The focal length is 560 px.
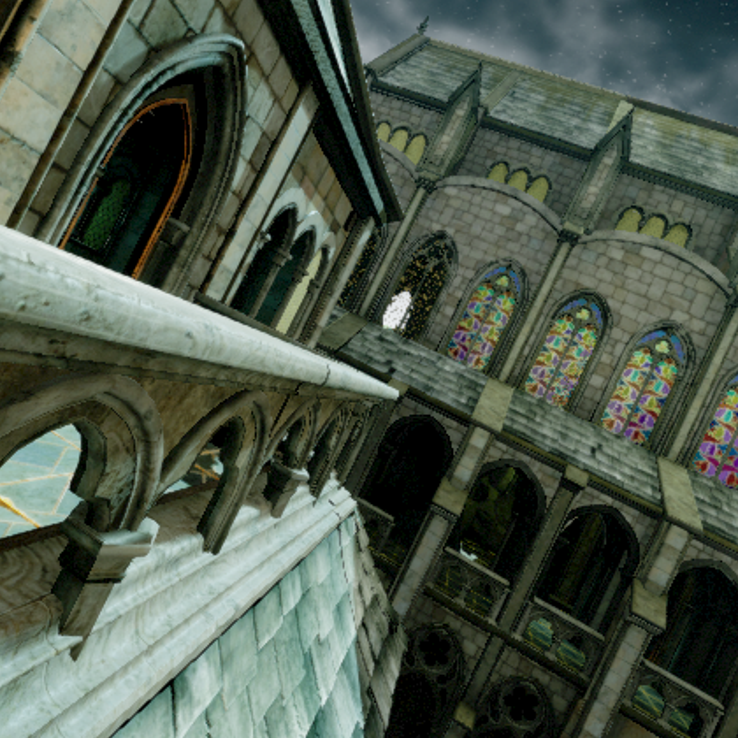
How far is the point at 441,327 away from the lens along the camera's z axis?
73.6ft

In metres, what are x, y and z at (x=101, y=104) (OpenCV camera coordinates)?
(-1.82, -1.80, 3.52)

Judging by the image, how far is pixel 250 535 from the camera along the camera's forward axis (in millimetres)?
3184

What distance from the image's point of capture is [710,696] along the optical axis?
692 inches

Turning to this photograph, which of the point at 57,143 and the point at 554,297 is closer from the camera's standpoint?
the point at 57,143

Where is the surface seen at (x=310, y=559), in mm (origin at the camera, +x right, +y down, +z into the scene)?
(-443, 1350, 4155)

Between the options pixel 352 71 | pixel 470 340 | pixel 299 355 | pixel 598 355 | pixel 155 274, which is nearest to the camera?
pixel 299 355

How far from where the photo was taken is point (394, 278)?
74.9 ft

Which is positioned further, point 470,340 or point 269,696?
point 470,340

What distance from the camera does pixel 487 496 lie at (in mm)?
34492

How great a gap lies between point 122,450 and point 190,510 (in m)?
1.39

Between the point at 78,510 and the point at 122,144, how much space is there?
38.9 feet

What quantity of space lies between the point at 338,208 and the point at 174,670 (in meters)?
7.72

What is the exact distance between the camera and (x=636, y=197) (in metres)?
24.9

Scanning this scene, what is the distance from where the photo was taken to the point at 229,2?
165 inches

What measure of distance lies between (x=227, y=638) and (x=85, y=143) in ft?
10.4

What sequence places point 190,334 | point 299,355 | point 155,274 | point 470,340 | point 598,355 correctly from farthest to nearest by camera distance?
point 470,340 → point 598,355 → point 155,274 → point 299,355 → point 190,334

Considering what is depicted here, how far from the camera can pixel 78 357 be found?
1.11 m

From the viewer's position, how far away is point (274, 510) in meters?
3.62

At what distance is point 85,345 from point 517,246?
22.5m

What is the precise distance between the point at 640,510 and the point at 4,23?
1950 centimetres

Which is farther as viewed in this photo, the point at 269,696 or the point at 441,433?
the point at 441,433

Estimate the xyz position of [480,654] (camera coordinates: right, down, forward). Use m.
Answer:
(3.28, 8.59, 18.42)
